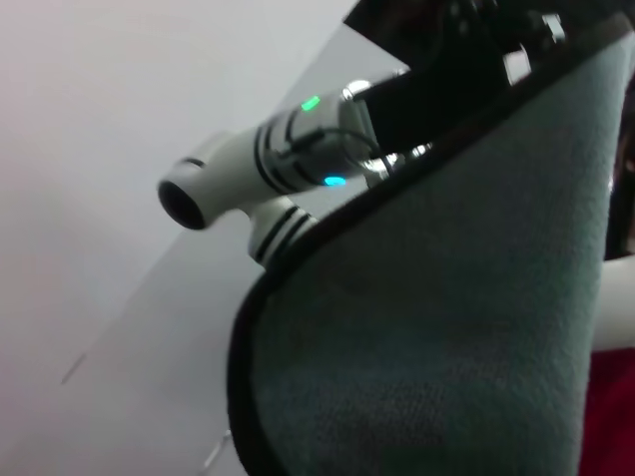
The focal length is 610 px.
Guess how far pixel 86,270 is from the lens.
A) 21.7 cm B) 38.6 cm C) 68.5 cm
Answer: C) 68.5 cm
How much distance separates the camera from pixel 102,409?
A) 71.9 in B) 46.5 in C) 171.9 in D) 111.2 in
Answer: B) 46.5 in
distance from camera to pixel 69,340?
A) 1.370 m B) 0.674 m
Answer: B) 0.674 m
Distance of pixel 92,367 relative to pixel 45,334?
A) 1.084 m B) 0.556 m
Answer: B) 0.556 m
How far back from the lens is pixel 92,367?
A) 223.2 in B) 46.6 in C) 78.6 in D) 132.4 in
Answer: B) 46.6 in
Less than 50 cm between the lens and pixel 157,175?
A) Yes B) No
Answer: B) No
